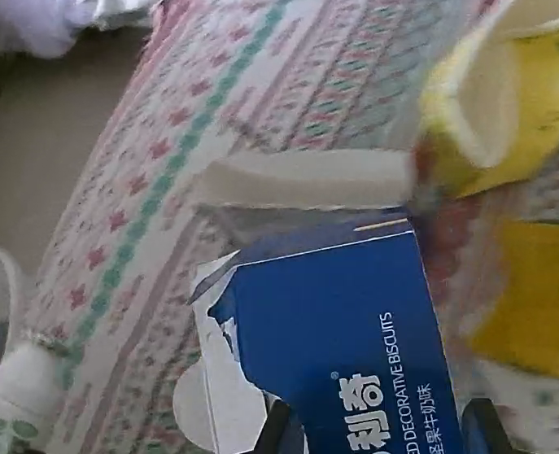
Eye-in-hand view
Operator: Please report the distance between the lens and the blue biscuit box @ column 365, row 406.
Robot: Somewhere near 11.1 centimeters.
